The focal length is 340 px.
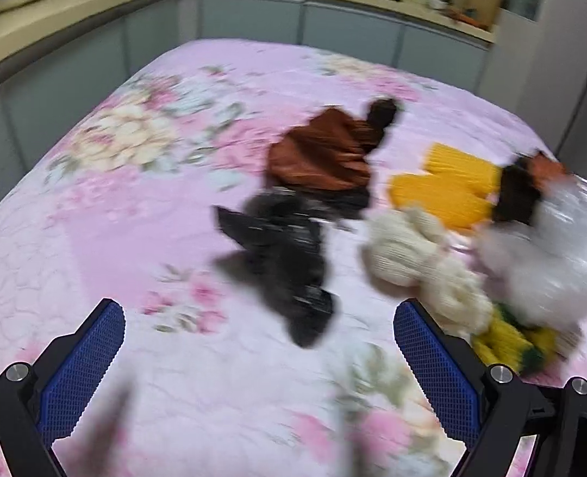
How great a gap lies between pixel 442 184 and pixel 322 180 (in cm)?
11.0

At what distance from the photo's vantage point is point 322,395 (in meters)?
0.150

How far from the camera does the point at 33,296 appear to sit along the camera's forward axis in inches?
5.93

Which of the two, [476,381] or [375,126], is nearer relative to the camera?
[476,381]

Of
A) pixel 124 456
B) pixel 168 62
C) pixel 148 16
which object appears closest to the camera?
pixel 124 456

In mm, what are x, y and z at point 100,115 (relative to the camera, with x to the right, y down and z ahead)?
(-195, -124, 285)

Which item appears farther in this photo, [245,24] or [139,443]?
[245,24]

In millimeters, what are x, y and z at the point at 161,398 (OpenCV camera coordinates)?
(-59, 76, 135)

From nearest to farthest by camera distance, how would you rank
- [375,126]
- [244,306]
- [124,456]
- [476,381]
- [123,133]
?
[476,381], [124,456], [244,306], [375,126], [123,133]

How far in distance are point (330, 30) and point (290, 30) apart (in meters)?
0.142

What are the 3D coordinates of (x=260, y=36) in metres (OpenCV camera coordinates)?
(-0.100, -0.702, 1.014)

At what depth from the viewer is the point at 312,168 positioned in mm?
234

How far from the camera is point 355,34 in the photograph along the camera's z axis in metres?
1.008

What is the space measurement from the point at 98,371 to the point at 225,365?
0.254 feet

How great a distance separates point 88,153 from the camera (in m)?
0.245

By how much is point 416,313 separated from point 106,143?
0.281 m

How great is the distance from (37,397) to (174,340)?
104 millimetres

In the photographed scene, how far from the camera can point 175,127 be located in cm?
28.9

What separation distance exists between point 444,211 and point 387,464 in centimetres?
18.0

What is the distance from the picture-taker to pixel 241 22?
0.976m

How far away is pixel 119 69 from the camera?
64.5 centimetres

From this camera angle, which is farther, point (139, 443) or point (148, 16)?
point (148, 16)

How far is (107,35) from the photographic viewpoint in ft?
1.773
